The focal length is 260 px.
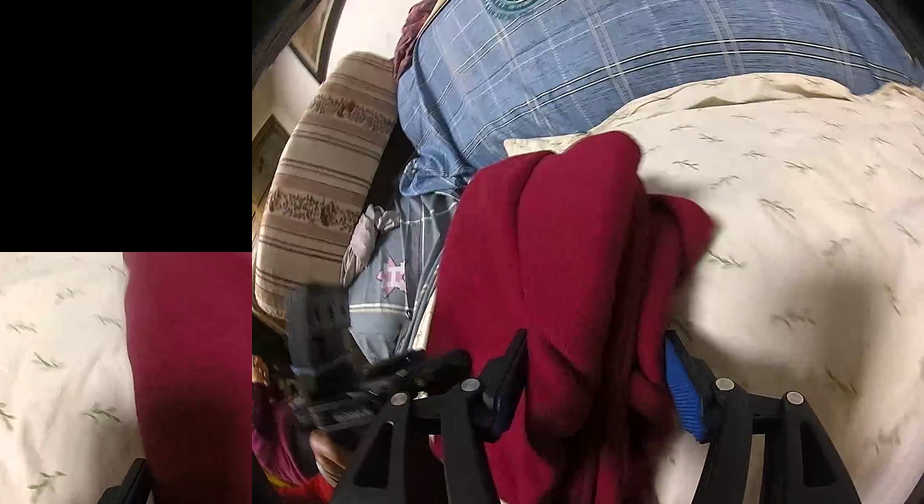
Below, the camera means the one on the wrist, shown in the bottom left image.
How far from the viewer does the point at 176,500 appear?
10.0 centimetres

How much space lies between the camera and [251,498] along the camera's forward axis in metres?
0.09

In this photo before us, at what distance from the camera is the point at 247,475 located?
0.10m

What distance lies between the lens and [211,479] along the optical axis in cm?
9.9

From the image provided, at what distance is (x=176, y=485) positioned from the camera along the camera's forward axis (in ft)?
0.34

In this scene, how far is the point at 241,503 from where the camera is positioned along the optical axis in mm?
91

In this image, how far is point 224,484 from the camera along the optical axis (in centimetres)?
9.7
